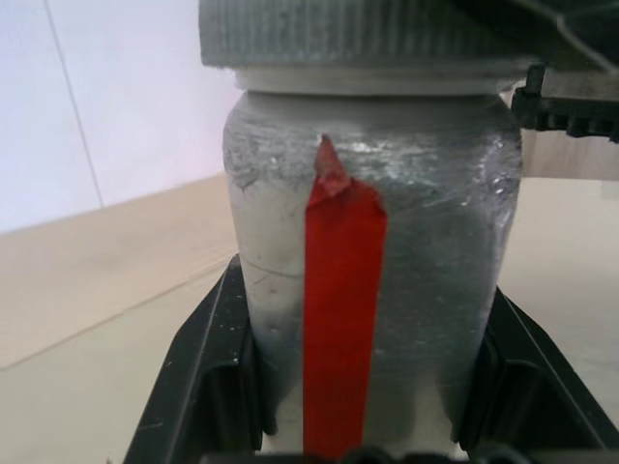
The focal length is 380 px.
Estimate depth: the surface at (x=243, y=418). It's about 6.3 cm away.
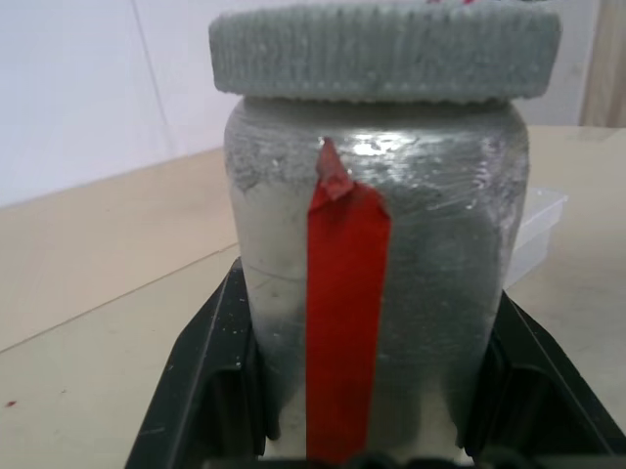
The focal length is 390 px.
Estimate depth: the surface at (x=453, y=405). It's about 6.4 cm away.
